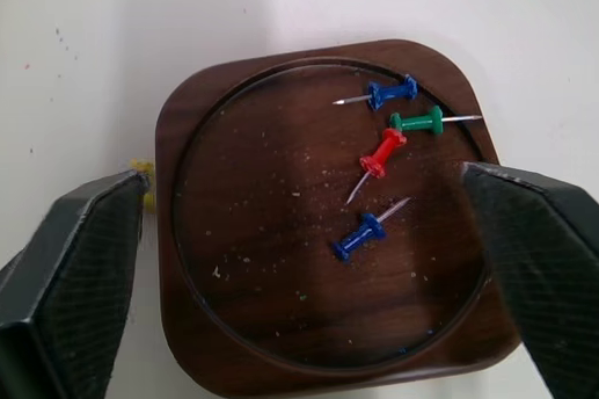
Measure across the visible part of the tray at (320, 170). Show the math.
True size ≈ 9.9 cm
Opposite edges: (306, 51), (348, 389)
Apparent size = sqrt((348 - 306)^2 + (389 - 51)^2) = 341 px
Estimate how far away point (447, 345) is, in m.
0.11
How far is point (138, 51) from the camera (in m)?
0.16
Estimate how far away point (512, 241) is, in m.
0.08
